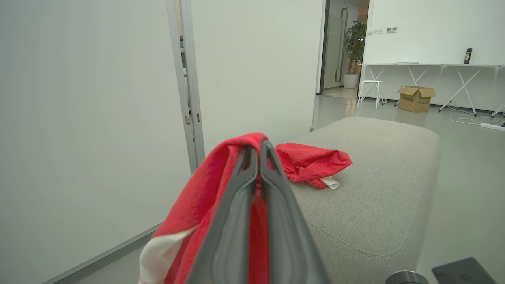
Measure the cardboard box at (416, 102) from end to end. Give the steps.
True size ≈ 35.8 cm
Edges: (416, 86), (416, 111)
Apparent size = 111 - 86 = 25 px
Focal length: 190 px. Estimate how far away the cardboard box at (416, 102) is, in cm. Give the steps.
Distance = focal length * true size / apparent size = 190 * 35.8 / 25 = 272.1 cm
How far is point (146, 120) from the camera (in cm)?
67.1
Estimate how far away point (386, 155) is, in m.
0.693
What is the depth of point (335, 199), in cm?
48.9
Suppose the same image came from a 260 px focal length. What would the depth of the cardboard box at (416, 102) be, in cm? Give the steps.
Distance = focal length * true size / apparent size = 260 * 35.8 / 25 = 372.3 cm
